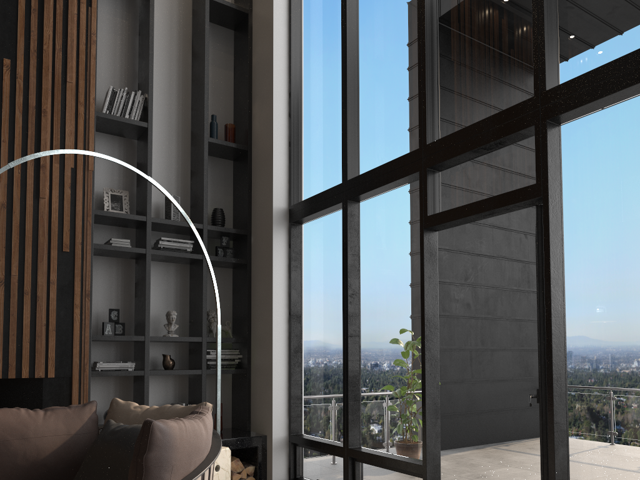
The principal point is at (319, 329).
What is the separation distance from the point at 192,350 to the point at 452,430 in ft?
11.5

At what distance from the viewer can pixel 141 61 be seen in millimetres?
4937

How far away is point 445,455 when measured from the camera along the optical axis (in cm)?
637

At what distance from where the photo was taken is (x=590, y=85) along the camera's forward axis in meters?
2.61

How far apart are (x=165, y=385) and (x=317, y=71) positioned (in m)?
3.13

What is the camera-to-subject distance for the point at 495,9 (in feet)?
10.6

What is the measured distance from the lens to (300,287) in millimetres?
4959

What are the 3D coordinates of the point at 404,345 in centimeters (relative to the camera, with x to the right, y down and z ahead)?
(59, 12, 380)

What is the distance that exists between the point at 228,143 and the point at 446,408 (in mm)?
4024

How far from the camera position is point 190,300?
5178 mm

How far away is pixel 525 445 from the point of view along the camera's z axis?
23.2ft

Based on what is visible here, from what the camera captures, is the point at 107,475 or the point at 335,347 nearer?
the point at 107,475

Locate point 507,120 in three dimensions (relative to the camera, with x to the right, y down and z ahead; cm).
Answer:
(103, -115, 301)

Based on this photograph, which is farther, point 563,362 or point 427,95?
point 427,95

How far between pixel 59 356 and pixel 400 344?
8.35ft

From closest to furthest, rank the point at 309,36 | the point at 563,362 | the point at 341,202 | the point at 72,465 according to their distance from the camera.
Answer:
the point at 563,362, the point at 72,465, the point at 341,202, the point at 309,36

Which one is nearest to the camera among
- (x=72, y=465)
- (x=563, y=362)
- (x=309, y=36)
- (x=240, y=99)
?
(x=563, y=362)

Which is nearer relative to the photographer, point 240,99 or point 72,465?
point 72,465

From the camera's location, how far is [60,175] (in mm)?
4176

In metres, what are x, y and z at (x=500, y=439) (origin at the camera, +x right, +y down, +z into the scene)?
(2.43, 1.49, 7.35)

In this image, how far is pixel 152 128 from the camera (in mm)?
4733

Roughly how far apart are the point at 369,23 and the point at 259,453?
362 cm

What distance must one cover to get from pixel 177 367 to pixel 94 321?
2.77ft
